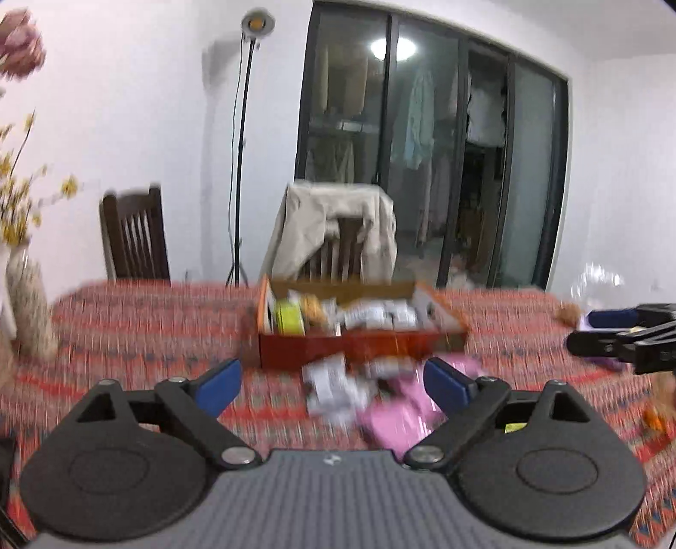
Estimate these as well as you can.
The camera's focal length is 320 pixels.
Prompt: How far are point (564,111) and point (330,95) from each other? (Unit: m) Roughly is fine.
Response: roughly 2.1 m

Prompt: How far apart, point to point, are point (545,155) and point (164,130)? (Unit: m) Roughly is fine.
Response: ~2.8 m

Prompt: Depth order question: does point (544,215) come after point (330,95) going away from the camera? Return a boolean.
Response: true

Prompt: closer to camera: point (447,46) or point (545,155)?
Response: Point (447,46) is in front.

